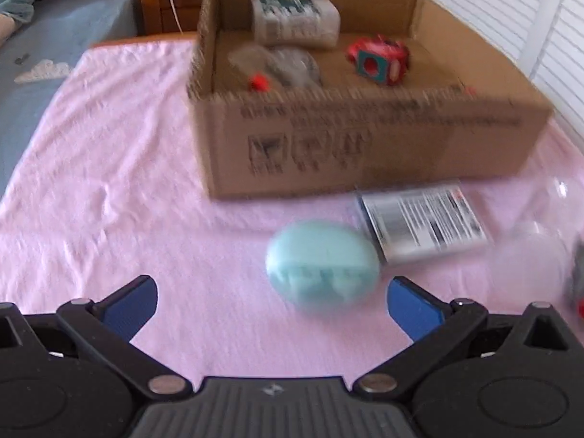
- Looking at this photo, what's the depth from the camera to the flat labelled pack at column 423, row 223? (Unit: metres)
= 0.207
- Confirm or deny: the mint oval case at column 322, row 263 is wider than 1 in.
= Yep
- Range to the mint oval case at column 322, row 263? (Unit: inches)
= 6.8
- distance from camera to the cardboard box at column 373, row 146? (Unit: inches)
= 8.0
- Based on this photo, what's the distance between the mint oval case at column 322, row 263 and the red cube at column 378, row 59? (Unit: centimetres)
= 19.3
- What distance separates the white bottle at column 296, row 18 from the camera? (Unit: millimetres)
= 312
